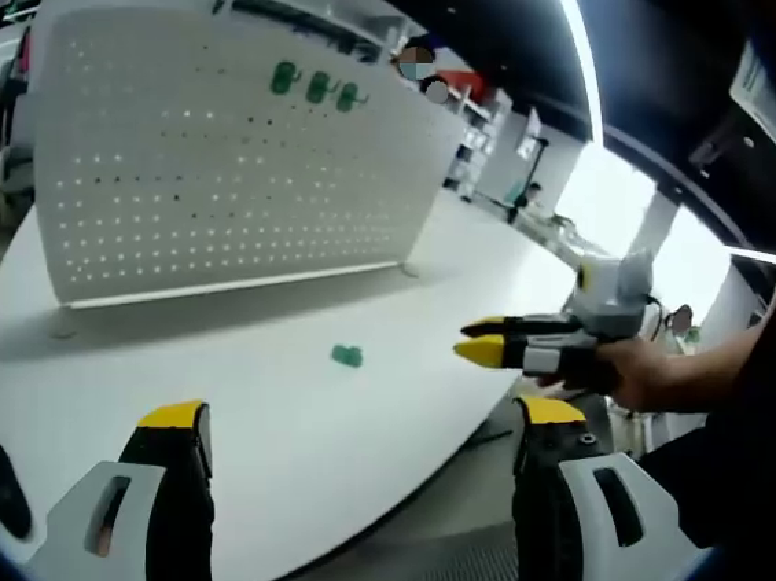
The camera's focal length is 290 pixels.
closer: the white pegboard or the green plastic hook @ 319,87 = The white pegboard
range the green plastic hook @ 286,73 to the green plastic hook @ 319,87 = 52 mm
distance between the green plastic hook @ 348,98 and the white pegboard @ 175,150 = 238 mm
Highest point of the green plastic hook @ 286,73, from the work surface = 333 mm
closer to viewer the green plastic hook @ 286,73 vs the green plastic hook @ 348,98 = The green plastic hook @ 286,73
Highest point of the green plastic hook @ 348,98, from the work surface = 332 mm
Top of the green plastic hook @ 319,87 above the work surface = 331 mm
